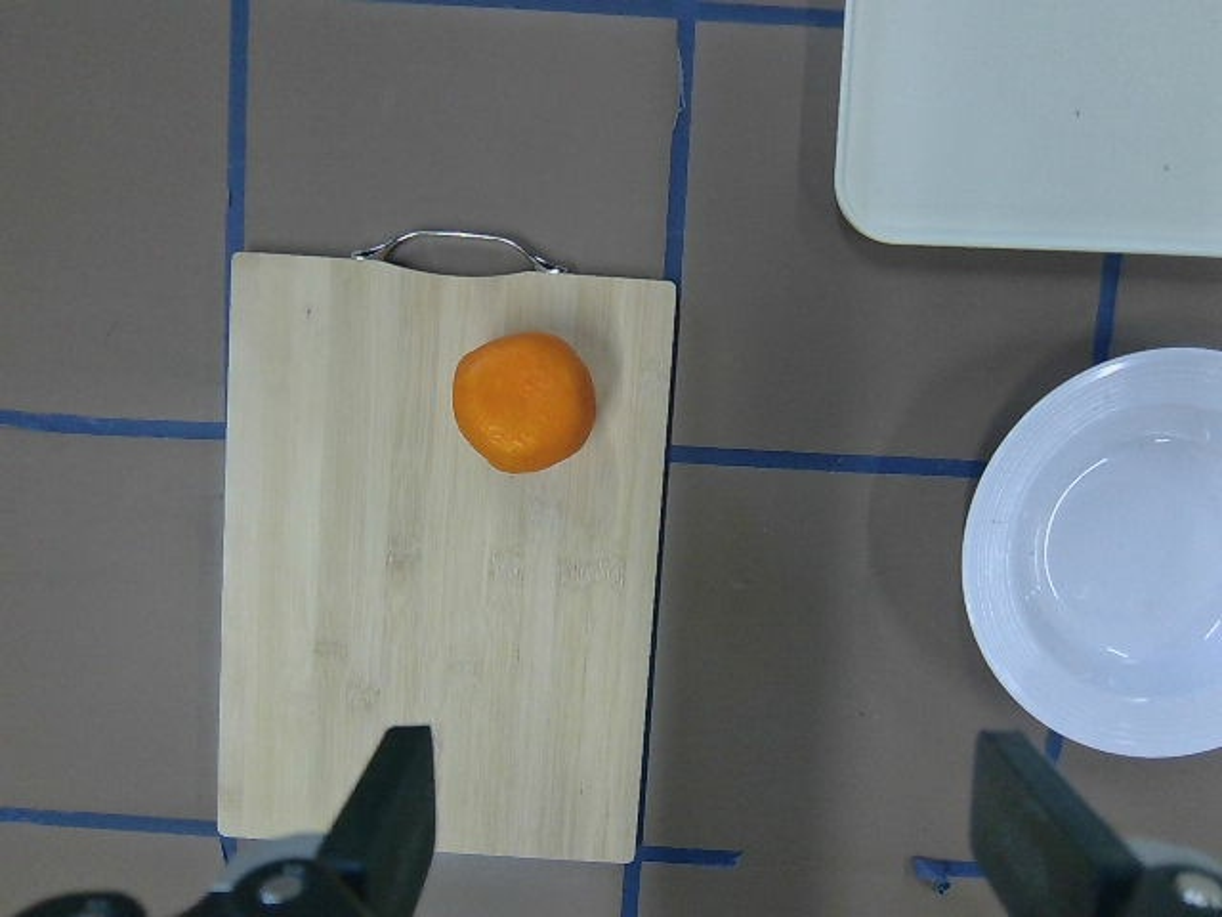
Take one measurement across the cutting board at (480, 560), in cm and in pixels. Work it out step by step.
Real size: about 24.4 cm
Opposite edges: (223, 543), (656, 573)
Size in pixels = sqrt((656 - 223)^2 + (573 - 543)^2) = 434 px
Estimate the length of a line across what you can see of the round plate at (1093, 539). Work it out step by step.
Real size: about 21.0 cm
Opposite edges: (1092, 369), (1092, 746)
Size in pixels = 746 - 369 = 377 px
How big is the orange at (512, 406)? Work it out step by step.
Real size: about 7.0 cm
Opposite edges: (459, 424), (590, 380)
Size in pixels = sqrt((590 - 459)^2 + (424 - 380)^2) = 138 px
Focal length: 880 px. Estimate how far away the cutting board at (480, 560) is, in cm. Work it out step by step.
Distance = focal length * real size / size in pixels = 880 * 24.4 / 434 = 49.5 cm
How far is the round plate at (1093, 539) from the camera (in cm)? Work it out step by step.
Distance = focal length * real size / size in pixels = 880 * 21.0 / 377 = 49.0 cm
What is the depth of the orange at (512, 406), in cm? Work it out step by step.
Distance = focal length * real size / size in pixels = 880 * 7.0 / 138 = 44.6 cm
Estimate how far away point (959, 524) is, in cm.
50.6
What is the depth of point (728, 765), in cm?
51.9
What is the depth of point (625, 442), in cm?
48.9
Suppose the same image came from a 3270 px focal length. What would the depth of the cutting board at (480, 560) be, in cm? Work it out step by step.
Distance = focal length * real size / size in pixels = 3270 * 24.4 / 434 = 183.8 cm
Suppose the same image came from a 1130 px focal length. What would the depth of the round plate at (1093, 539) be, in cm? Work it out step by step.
Distance = focal length * real size / size in pixels = 1130 * 21.0 / 377 = 62.9 cm
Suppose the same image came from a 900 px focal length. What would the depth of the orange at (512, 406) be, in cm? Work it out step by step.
Distance = focal length * real size / size in pixels = 900 * 7.0 / 138 = 45.7 cm
